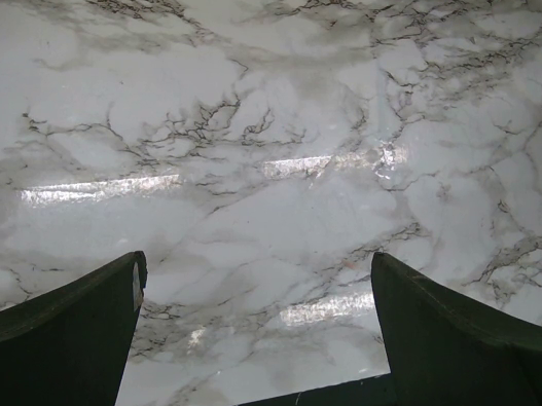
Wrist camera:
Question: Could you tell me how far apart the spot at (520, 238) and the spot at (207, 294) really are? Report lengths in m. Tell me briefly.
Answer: Looks like 0.280 m.

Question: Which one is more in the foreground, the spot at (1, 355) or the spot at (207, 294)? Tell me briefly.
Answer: The spot at (1, 355), I think.

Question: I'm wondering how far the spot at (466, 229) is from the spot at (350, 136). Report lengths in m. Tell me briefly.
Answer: Just about 0.131 m.

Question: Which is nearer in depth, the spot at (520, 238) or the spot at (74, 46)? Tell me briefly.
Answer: The nearer one is the spot at (74, 46).

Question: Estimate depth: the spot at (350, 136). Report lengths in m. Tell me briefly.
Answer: 0.326 m.

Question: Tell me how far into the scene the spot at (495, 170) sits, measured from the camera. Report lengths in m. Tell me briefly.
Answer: It's 0.354 m away.

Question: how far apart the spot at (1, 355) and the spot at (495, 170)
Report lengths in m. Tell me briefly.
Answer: Best guess: 0.380 m.

